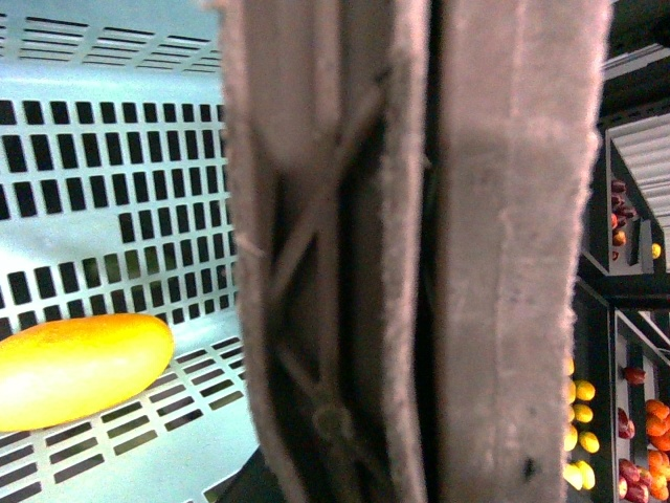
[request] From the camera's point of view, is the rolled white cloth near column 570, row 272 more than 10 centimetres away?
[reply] I don't see any rolled white cloth in this image.
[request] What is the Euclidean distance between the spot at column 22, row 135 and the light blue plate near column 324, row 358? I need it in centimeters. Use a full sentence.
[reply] The camera can't see the light blue plate from here.
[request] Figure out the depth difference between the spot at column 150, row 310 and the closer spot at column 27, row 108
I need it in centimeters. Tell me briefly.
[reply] I'd say 6.9 centimetres.
